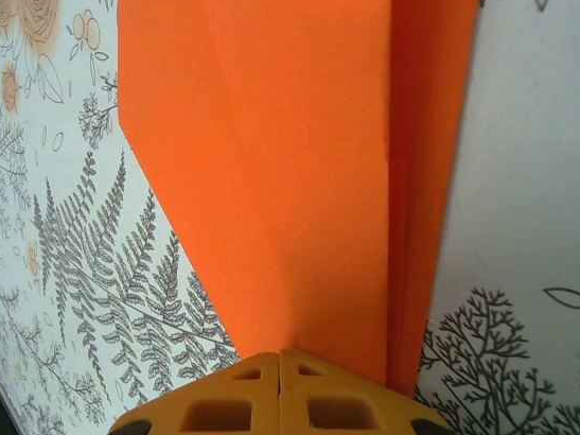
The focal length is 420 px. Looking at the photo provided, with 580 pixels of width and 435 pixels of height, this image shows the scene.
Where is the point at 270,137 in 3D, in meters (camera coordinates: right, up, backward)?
(-0.004, 0.016, -0.083)

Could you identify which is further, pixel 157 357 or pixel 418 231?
pixel 157 357

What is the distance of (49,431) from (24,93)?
0.594ft

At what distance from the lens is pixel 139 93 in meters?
0.115

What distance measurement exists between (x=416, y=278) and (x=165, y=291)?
8.1 centimetres

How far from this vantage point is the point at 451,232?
0.219 feet

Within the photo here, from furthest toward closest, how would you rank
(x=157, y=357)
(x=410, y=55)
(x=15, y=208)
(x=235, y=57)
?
(x=15, y=208) > (x=157, y=357) > (x=235, y=57) > (x=410, y=55)

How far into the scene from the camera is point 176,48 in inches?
3.95

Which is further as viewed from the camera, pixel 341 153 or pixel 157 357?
pixel 157 357

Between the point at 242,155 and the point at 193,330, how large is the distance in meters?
0.056

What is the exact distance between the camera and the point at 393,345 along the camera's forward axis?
0.075 meters

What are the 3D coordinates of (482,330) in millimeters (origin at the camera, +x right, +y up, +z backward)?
(30, -18, -66)

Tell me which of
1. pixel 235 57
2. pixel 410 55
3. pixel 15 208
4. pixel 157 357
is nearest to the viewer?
pixel 410 55

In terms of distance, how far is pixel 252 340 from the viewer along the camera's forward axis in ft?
0.329

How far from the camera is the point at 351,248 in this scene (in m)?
0.077

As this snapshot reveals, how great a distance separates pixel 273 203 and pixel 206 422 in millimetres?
43

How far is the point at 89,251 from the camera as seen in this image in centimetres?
15.7

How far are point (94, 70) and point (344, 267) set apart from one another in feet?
0.356

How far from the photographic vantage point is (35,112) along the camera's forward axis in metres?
0.172

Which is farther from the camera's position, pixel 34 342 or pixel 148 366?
pixel 34 342

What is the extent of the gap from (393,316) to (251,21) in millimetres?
62

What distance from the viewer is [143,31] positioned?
109 mm

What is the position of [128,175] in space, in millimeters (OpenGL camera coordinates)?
(-50, 13, -129)
